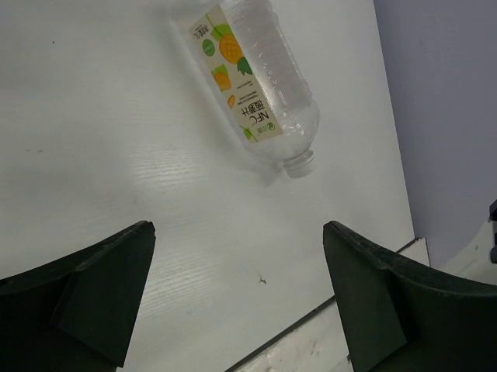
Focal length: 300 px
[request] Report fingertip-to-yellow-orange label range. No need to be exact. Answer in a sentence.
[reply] The yellow-orange label is located 21 centimetres from the end effector's fingertips.
